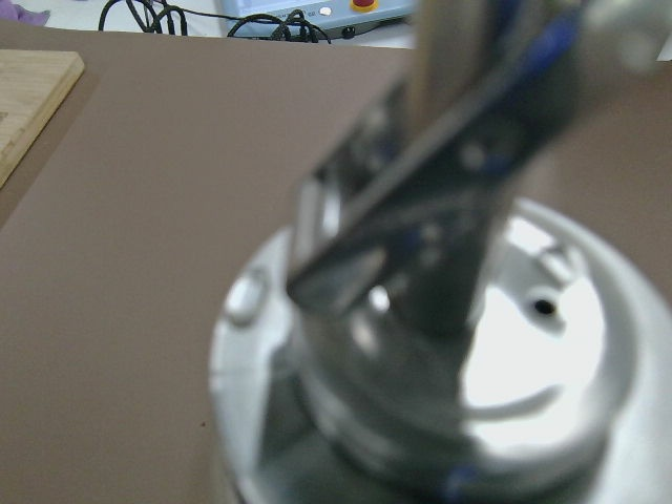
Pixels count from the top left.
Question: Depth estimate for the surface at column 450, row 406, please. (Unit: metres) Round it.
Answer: About 0.21 metres.

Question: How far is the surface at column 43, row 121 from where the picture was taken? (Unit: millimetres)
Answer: About 379 millimetres.

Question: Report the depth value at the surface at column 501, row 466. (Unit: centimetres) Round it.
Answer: About 19 centimetres.

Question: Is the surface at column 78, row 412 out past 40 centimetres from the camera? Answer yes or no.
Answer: No.

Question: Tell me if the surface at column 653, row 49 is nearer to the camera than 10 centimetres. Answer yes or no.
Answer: No.

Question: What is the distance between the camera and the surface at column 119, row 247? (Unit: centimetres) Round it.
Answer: About 31 centimetres.

